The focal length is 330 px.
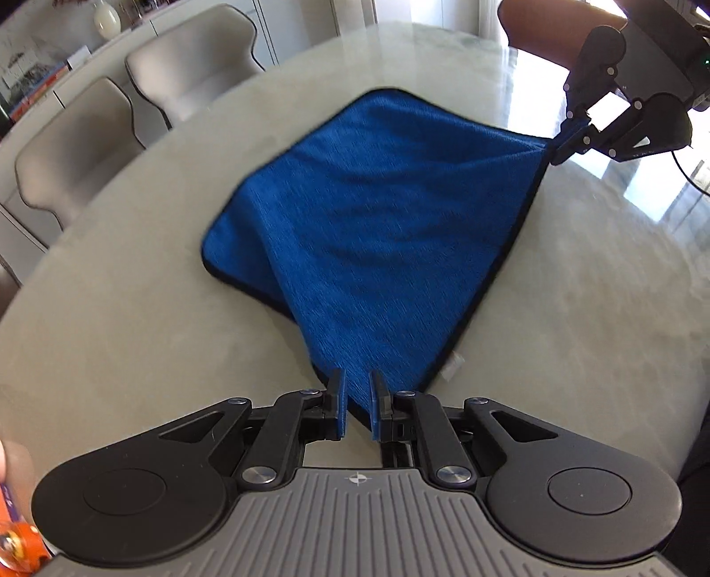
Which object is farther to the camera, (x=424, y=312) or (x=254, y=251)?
(x=254, y=251)

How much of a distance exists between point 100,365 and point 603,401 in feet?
1.583

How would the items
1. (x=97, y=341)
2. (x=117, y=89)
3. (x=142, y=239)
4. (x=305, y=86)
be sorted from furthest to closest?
(x=117, y=89), (x=305, y=86), (x=142, y=239), (x=97, y=341)

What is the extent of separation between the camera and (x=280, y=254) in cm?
29.5

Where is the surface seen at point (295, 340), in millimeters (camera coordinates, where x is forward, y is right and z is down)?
(261, -54, 33)

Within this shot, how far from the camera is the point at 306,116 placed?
1.347 feet

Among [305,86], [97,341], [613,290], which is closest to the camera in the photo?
[613,290]

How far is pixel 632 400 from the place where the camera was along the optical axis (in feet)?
0.646

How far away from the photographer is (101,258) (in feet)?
1.141

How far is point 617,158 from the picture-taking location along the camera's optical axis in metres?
0.179

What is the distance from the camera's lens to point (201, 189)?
369 mm

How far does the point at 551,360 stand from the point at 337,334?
0.171 m

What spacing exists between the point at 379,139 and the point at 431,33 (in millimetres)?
454

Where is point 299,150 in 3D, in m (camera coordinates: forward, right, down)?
(0.371, -0.076, -0.182)

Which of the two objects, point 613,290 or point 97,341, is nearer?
point 613,290

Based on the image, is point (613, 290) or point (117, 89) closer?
point (613, 290)

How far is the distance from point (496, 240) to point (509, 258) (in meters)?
0.020

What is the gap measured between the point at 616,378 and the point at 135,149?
119.8cm

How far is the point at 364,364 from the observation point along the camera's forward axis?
24.2cm

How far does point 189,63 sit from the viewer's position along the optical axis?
2.478 ft

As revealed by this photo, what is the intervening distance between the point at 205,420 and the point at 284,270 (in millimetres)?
213

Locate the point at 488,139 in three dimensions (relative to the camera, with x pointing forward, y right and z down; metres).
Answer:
(0.336, 0.148, -0.188)

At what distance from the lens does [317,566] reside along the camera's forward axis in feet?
0.125
